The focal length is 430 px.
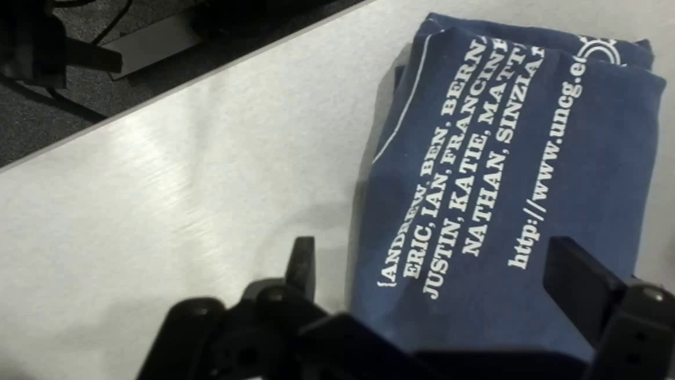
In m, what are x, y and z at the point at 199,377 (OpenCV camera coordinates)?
(-0.028, 0.037, 0.085)

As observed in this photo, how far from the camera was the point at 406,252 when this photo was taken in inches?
10.19

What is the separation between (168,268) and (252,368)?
0.18m

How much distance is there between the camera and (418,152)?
0.23 m

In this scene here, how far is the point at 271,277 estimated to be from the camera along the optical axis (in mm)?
274

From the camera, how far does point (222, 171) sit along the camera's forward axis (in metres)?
0.27

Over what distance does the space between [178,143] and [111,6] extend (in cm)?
82.1

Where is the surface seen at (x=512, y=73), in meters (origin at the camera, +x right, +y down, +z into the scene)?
(0.094, -0.062, 0.228)

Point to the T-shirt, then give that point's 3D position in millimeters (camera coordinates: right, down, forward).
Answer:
(606, 137), at (156, -30, 245)

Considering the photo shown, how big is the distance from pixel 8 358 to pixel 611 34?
0.44 m

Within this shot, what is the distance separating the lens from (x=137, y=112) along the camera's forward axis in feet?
0.83

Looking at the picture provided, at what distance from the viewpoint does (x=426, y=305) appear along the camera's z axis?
0.871 ft

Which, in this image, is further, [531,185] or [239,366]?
[531,185]

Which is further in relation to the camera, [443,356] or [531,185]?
[531,185]

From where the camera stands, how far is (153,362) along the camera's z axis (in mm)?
89

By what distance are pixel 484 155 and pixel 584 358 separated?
0.15 metres

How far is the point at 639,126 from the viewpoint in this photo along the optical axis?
24.4 centimetres

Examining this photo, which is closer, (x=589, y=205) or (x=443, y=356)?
(x=443, y=356)
